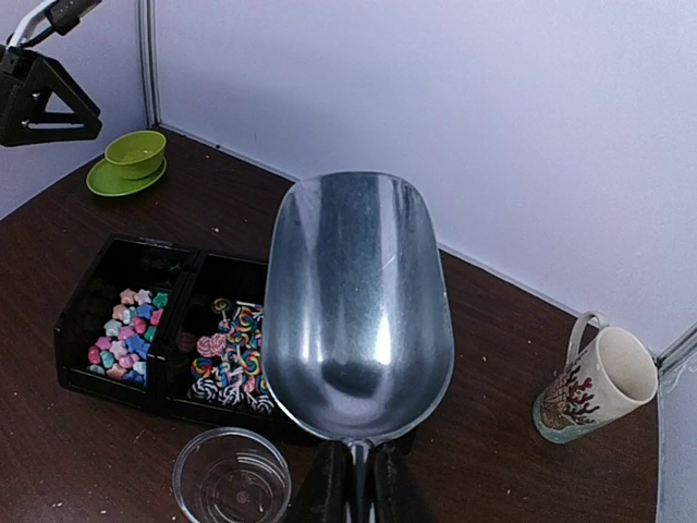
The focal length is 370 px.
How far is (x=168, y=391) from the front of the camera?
0.959 feet

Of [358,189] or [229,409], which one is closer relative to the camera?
[358,189]

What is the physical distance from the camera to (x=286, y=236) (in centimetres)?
13.0

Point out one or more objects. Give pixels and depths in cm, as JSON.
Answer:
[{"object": "empty metal scoop", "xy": [359, 300], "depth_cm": 12.4}, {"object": "patterned mug", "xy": [592, 386], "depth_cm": 29.4}]

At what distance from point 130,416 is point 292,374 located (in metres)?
0.32

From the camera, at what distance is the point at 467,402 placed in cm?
39.4

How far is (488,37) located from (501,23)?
0.03m

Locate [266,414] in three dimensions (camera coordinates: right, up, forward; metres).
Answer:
(-0.078, -0.139, 0.304)

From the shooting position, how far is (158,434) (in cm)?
30.5

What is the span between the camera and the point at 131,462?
0.28 m

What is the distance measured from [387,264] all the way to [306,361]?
4.4 centimetres

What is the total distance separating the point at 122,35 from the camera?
558mm

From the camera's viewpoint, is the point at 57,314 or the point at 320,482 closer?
the point at 320,482

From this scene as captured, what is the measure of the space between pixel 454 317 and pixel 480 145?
0.24 meters

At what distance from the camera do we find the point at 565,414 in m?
0.33

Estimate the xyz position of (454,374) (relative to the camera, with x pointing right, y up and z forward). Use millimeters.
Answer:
(121, -138, 419)

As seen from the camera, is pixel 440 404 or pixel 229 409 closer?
pixel 229 409

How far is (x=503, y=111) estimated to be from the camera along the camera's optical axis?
43.2 cm
